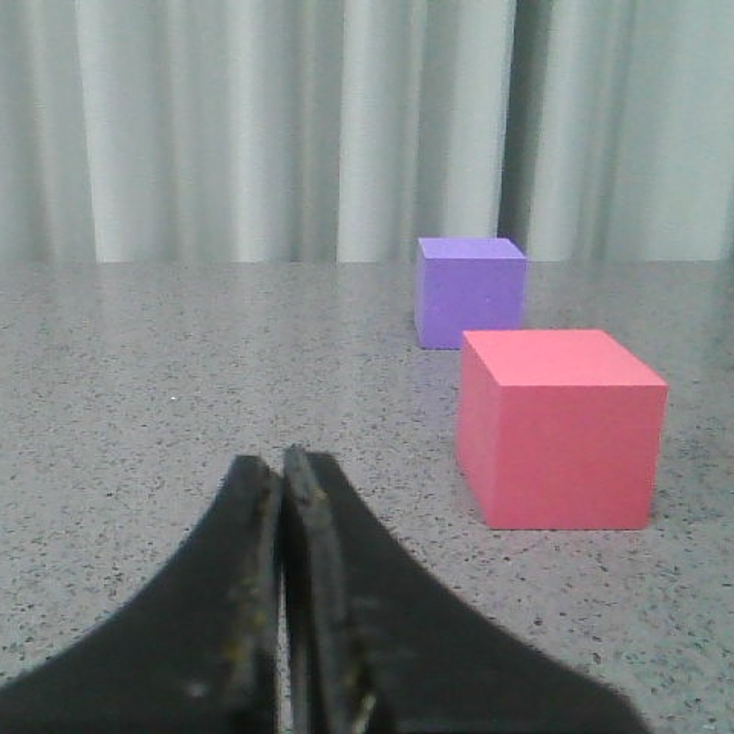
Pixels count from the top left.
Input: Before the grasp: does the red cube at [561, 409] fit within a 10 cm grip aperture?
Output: Yes
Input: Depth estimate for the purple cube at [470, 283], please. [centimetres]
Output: 46.3
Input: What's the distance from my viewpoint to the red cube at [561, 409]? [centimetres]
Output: 27.5
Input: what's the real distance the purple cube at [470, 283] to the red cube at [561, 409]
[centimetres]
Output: 19.7
